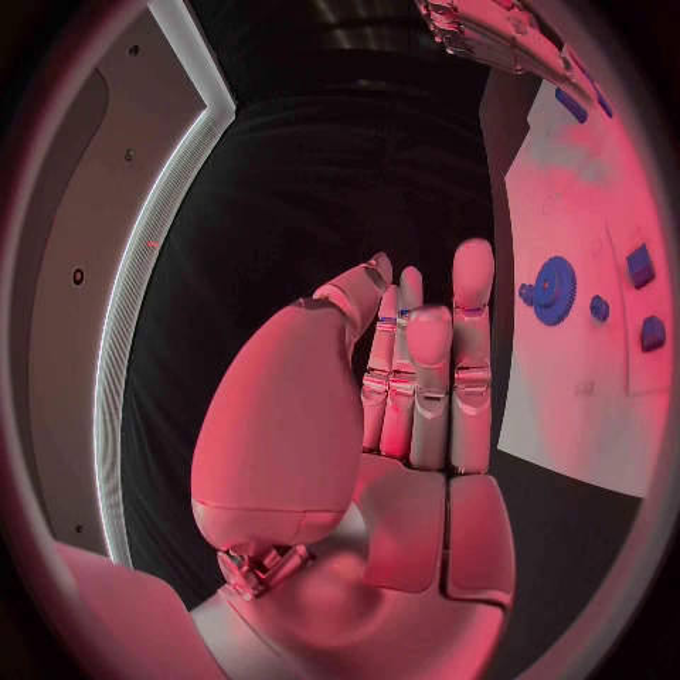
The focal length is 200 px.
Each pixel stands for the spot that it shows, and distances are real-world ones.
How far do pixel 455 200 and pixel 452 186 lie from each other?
0.061 m

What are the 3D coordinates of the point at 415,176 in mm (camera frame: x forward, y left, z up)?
(625, -287, 519)

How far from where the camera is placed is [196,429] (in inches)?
25.32

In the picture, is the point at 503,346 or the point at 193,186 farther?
the point at 193,186

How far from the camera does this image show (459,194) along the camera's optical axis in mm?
585

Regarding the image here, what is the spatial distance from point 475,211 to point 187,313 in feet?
4.196

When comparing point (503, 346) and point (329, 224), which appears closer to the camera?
point (503, 346)

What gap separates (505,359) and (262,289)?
71.9 centimetres

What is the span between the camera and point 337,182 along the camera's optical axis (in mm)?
679

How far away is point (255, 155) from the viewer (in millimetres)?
807

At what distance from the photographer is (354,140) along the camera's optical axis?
2.284 ft

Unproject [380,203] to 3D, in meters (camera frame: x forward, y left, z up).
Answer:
(0.634, -0.138, 0.404)

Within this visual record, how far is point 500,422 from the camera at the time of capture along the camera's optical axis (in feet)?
0.653

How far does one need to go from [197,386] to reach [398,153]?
45.75 inches

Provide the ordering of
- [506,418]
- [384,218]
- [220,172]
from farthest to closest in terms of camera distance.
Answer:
[220,172]
[384,218]
[506,418]

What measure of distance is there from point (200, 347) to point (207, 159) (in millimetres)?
1139

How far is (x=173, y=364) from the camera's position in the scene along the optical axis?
27.90 inches

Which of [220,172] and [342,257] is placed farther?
[220,172]

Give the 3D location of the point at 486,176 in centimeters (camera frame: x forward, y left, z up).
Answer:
(57.3, -61.7, 56.5)

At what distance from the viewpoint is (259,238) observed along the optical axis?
2.321 ft

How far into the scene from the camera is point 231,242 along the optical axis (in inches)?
28.97

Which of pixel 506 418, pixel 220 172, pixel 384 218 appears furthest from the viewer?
pixel 220 172

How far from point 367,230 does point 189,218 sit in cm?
107.0
